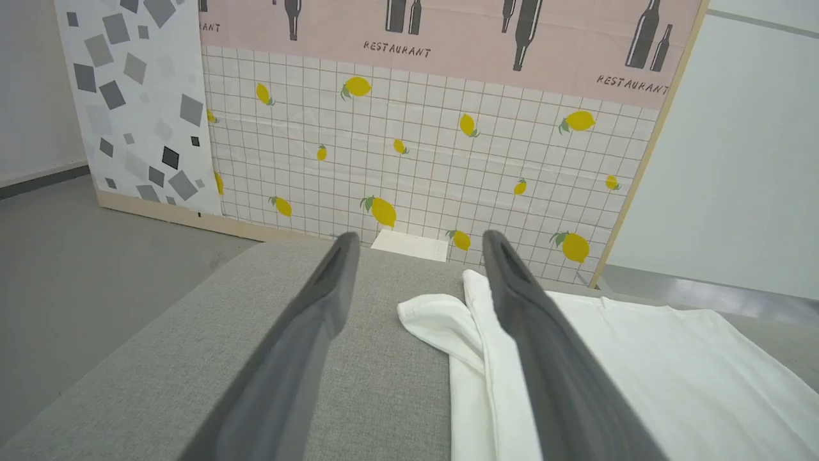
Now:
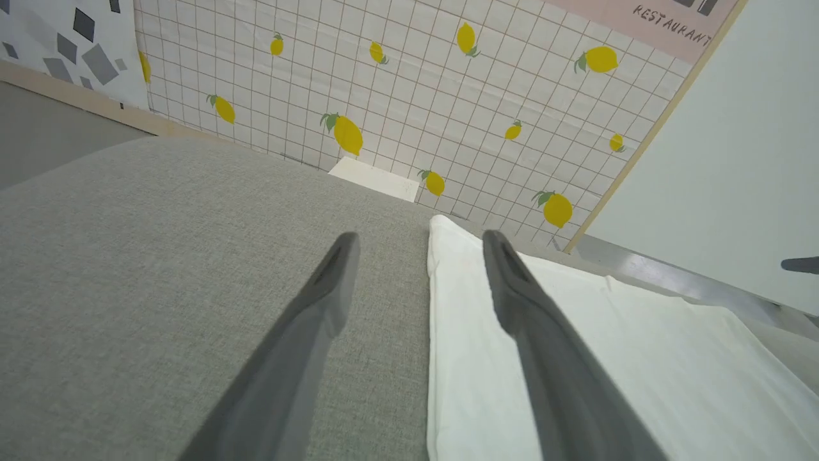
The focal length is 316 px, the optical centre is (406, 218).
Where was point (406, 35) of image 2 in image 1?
[420, 130]
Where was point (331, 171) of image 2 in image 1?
[373, 245]
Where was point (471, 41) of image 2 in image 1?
[472, 126]
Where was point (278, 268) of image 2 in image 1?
[372, 316]
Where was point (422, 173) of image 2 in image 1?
[449, 233]
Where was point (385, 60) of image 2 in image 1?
[406, 150]
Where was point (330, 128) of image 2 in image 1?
[368, 208]
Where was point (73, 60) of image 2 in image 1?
[161, 185]
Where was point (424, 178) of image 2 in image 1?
[451, 237]
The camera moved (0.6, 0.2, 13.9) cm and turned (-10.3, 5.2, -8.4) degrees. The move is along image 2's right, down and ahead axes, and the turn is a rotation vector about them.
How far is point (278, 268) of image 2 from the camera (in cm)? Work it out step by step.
In image 1: (372, 316)
Lens distortion: small
With the camera's turn undone = (372, 316) rotated by (10.3, -5.2, 8.4) degrees = (335, 250)
Parallax in x = 335 - 278 = 57 px
Pixels from centre = 335 - 406 = -71 px
Depth = (focal length × move right - pixels from centre × move ahead) / parallax = (316 × 0.6 - (-71) × 13.9) / 57 = (189.6 - (-986.9)) / 57 = 1176.5 / 57 = 20.6 cm
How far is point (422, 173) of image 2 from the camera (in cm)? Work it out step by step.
In image 1: (449, 233)
Lens distortion: small
With the camera's turn undone = (449, 233) rotated by (10.3, -5.2, 8.4) degrees = (422, 180)
Parallax in y = 180 - 173 = 7 px, too small to triangulate
Estimated depth ≈ 83.0 cm
